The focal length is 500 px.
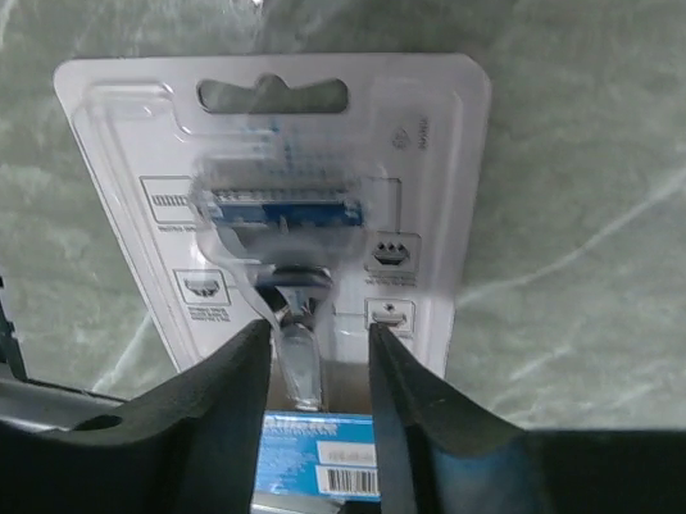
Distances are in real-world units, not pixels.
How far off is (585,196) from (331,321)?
87 mm

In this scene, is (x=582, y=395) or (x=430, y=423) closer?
(x=430, y=423)

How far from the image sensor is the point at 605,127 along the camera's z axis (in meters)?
0.121

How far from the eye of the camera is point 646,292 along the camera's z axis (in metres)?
0.155

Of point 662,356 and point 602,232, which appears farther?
point 662,356

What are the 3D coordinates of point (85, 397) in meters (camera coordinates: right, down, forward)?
(-0.118, 0.065, 0.226)

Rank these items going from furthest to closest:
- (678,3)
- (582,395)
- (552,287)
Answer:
1. (582,395)
2. (552,287)
3. (678,3)

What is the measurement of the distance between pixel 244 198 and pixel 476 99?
6.3cm

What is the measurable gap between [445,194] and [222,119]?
0.201 ft

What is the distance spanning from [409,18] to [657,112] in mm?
62

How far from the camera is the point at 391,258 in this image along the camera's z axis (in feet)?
0.500

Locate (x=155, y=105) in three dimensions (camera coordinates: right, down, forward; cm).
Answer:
(-4.6, -3.7, 12.5)

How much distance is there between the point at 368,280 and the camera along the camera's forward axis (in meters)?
0.159

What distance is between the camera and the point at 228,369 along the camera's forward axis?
101 millimetres

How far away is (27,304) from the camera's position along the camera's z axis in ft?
0.591

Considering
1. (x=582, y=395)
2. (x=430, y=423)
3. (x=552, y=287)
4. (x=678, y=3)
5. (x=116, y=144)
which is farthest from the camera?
(x=582, y=395)

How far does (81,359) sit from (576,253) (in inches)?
7.41

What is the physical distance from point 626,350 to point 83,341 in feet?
0.658

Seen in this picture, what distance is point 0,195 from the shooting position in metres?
0.148

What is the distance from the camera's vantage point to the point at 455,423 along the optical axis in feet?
0.245

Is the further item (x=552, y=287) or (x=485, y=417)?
(x=552, y=287)

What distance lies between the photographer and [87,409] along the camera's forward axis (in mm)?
235

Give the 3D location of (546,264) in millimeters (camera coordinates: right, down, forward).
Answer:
(61, 2, 150)
